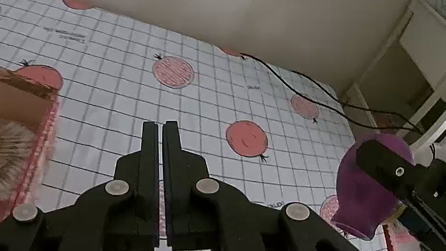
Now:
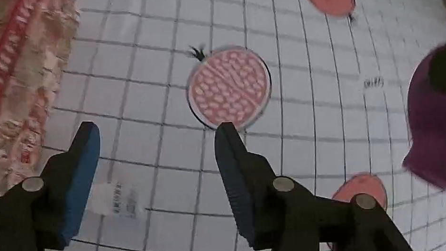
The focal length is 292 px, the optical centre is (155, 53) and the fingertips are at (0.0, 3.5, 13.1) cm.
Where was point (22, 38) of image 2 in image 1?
[35, 166]
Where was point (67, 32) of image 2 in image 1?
[49, 156]
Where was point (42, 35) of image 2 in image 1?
[42, 162]
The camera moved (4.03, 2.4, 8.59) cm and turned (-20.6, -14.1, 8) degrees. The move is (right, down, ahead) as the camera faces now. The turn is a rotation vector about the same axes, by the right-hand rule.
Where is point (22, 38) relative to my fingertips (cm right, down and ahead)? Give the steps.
Same point in image 1: (35, 166)
Lens distortion: significant, but it mostly cancels in the depth
Without the rotation = (35, 166) rotated by (20.6, 14.1, -8) degrees = (126, 61)
Parallax in x = 126 - 22 = 104 px
Pixels from centre = 126 - 155 = -29 px
Depth = (focal length * move right - pixels from centre * move ahead) / parallax = (292 * 4.03 - (-29) * 8.59) / 104 = (1176.76 - (-249.11)) / 104 = 1425.87 / 104 = 13.7 cm
Right of the camera ≈ -6.8 cm
Down from the camera ≈ -0.8 cm
Offset = (right, down, depth) - fingertips = (-6.8, -0.8, 13.7) - (0.0, 3.5, 13.1) = (-6.8, -4.3, 0.6) cm
Between the fingers? no
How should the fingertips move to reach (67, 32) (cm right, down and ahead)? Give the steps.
Same point in image 1: (49, 156)
Lens distortion: too large to triangulate
Depth by eye ≈ 21.3 cm
Right of the camera ≈ -6.6 cm
Down from the camera ≈ -1.6 cm
Offset = (right, down, depth) - fingertips = (-6.6, -1.6, 21.3) - (0.0, 3.5, 13.1) = (-6.6, -5.1, 8.2) cm
Between the fingers? no
